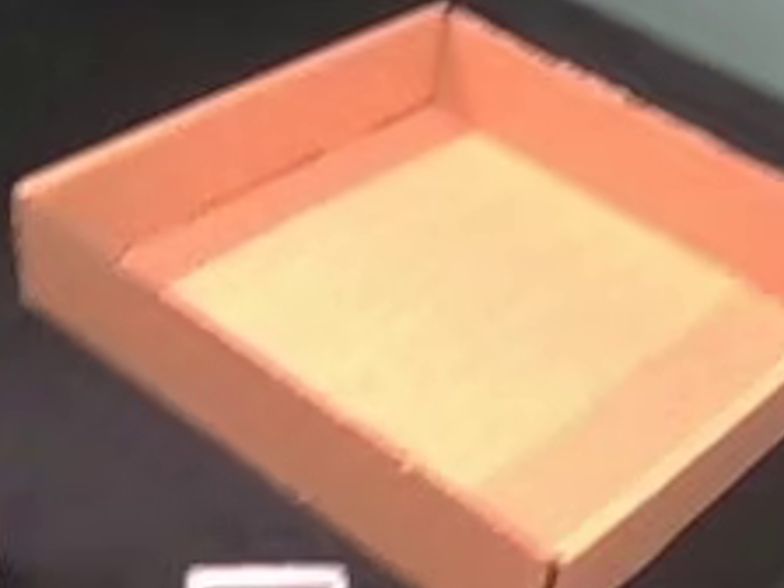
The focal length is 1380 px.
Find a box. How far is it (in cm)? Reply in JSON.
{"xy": [250, 372], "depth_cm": 36.6}
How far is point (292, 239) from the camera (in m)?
0.465
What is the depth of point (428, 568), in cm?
35.3
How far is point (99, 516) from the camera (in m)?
0.368
